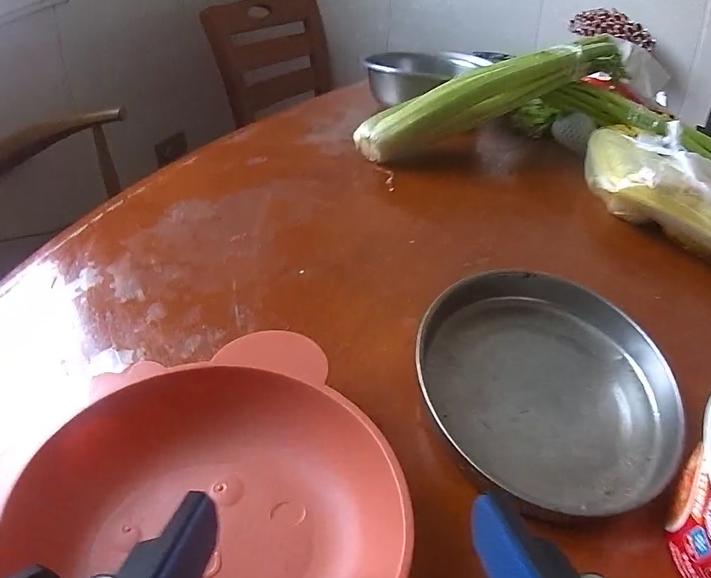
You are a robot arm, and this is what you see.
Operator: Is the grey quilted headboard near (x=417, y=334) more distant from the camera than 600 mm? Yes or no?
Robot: Not in frame.
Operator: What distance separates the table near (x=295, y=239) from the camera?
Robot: 283 mm.
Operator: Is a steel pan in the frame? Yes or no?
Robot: Yes.
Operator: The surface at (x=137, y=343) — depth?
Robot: 211 mm.
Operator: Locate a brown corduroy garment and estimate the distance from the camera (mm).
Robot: Brown corduroy garment not visible.
